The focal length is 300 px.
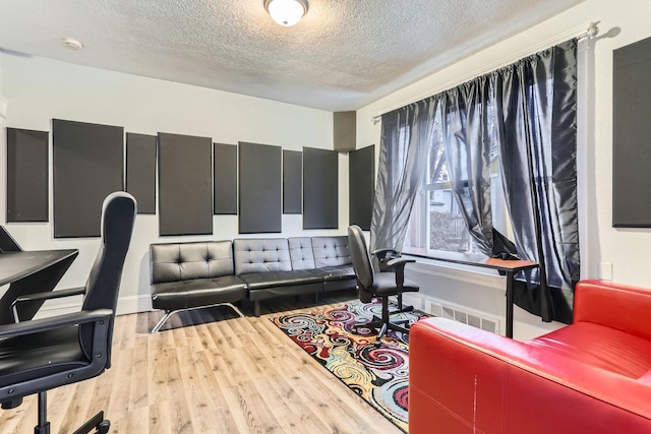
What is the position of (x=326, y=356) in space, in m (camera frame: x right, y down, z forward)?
(0.00, 1.09, 2.37)

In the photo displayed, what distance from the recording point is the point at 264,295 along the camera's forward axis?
323cm

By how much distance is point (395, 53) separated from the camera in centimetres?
288

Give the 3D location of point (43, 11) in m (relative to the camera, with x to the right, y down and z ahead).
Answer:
(-2.11, -1.54, 2.27)

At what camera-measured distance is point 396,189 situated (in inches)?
145

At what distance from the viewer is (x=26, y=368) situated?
3.77 feet

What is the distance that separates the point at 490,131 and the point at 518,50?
0.70m

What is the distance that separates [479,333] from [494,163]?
2.14 meters

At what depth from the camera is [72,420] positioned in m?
1.64

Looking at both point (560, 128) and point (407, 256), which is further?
point (407, 256)

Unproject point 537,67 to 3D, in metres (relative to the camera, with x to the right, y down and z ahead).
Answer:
(1.64, -1.16, 2.35)

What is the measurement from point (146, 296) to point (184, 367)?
162cm

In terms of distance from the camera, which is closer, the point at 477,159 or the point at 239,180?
the point at 477,159

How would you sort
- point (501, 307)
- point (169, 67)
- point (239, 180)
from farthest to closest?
point (239, 180) → point (169, 67) → point (501, 307)

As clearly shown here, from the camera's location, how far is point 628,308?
1640 mm

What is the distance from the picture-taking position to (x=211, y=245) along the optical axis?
365cm

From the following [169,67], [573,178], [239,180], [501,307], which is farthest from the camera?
[239,180]

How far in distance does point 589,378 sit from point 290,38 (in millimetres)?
2829

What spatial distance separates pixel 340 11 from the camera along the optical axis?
225 cm

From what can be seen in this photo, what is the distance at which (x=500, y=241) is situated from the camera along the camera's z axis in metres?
2.65

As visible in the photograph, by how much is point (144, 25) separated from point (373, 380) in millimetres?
3201

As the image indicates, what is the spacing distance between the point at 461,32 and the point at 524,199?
1496 mm

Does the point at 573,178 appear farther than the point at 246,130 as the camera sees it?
No
